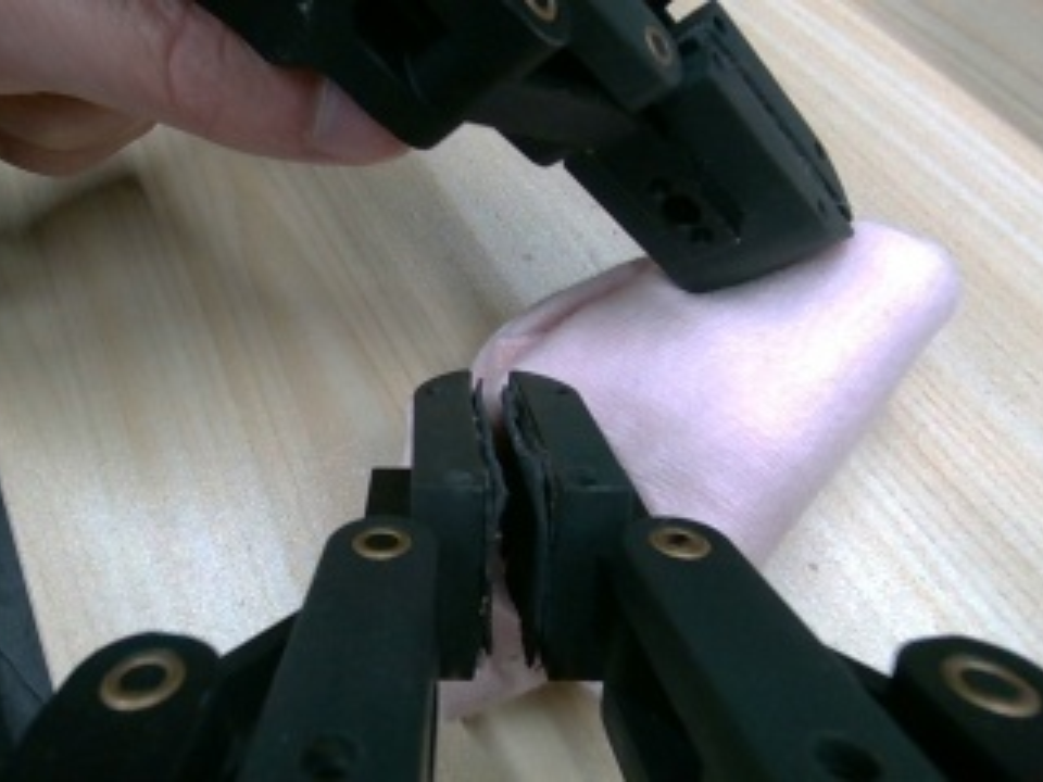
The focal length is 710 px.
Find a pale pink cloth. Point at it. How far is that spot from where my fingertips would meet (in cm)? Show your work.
Where the fingertips would meet: pixel (484, 445), depth ≈ 11.2 cm
Pale pink cloth: pixel (734, 382), depth ≈ 8.8 cm
Ahead = object depth - fingertip depth = 8.8 - 11.2 = -2.4 cm
Right of the fingertips ≈ 2.9 cm
Down from the fingertips ≈ -0.9 cm
Total distance = √(ahead² + right² + down²) = √((-2.4)² + 2.9² + (-0.9)²) = 3.9 cm
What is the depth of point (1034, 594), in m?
0.11
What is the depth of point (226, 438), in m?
0.14
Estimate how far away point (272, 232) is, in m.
0.15
